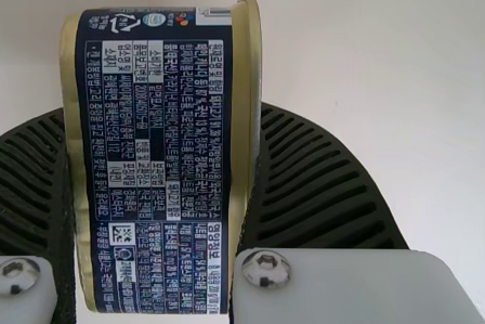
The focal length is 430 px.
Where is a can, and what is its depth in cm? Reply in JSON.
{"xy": [161, 81], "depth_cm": 9.7}
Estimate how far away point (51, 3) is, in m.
0.186
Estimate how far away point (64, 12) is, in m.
0.187
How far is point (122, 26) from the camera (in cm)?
9.6
